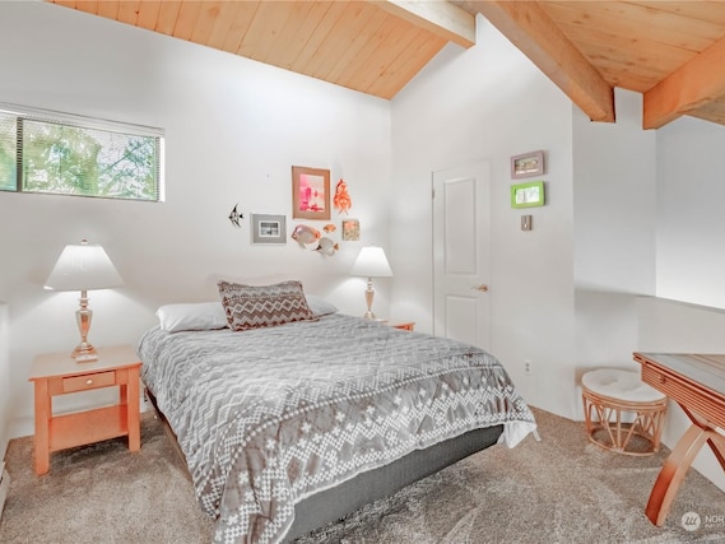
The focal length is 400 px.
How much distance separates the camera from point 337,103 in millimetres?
4051

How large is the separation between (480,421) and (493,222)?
193cm

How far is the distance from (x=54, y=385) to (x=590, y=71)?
371cm

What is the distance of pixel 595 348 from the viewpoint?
9.30 feet

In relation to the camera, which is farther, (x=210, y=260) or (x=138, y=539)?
(x=210, y=260)

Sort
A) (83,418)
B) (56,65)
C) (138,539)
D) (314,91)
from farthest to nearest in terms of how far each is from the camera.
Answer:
1. (314,91)
2. (56,65)
3. (83,418)
4. (138,539)

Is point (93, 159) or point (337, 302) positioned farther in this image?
point (337, 302)

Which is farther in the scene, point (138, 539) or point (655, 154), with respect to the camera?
point (655, 154)

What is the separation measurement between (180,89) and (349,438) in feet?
10.00

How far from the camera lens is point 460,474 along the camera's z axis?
212 centimetres

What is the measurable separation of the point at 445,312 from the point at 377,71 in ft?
8.13

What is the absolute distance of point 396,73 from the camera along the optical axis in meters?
4.07

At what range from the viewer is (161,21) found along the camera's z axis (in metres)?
3.02

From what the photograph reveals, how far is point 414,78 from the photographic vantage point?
13.6 ft

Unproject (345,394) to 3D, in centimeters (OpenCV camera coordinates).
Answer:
(-6, 48, 158)

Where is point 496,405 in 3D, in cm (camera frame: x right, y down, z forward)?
(67, 67, 200)

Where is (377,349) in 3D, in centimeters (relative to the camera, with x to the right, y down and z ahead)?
(8, 41, 213)

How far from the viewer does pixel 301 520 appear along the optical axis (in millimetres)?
1435

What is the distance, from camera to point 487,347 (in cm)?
347

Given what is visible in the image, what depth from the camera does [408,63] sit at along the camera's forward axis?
3.97 meters

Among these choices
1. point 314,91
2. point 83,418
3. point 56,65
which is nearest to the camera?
point 83,418

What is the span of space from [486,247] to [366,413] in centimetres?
229

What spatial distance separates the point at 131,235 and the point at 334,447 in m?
2.42
